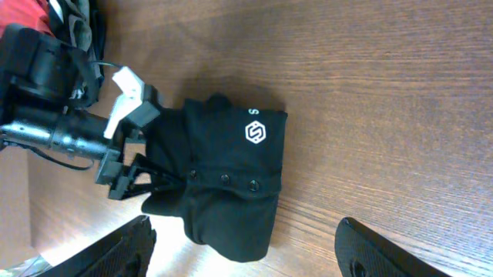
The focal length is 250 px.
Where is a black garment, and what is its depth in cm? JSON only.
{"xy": [199, 145], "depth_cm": 31.3}
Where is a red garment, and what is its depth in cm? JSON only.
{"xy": [23, 11], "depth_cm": 45.6}
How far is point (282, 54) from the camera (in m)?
0.31
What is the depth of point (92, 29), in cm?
49.8
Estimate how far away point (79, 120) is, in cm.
29.1
